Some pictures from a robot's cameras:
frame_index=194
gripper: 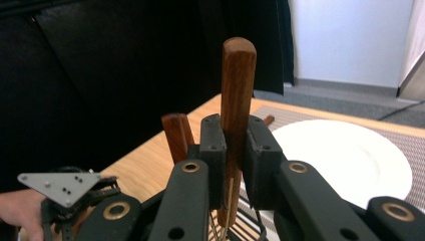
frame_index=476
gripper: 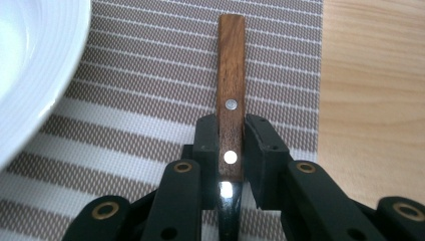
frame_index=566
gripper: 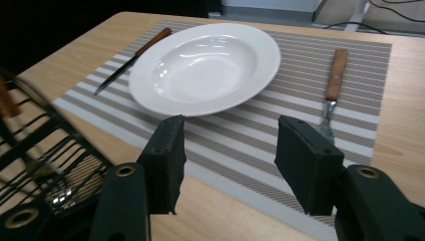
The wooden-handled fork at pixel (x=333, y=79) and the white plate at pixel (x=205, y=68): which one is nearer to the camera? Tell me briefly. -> Should be the wooden-handled fork.
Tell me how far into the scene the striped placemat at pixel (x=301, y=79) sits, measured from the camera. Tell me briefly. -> Depth: 296 mm.
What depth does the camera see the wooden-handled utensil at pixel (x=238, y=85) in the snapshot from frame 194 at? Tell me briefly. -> Depth: 79 mm.
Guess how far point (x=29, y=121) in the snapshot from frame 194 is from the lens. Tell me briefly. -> 1017 mm, roughly.
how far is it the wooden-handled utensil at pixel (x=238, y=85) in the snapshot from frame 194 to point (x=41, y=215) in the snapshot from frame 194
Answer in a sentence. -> I'd say 364 mm.
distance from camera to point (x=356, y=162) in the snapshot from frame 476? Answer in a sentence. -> I'd estimate 113 mm.
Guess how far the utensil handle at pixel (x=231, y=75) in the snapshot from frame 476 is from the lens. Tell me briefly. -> 101 mm or so.
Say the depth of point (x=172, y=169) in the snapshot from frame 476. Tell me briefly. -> 68 mm, roughly.
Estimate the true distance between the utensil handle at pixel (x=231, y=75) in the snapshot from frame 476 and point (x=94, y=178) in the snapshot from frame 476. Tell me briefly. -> ~83 mm
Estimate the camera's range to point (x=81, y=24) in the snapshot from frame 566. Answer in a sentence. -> It's roughly 1228 mm from the lens.
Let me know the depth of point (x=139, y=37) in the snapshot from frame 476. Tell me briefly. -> 142 mm or so.
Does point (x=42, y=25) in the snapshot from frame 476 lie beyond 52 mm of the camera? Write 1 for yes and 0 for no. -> 1
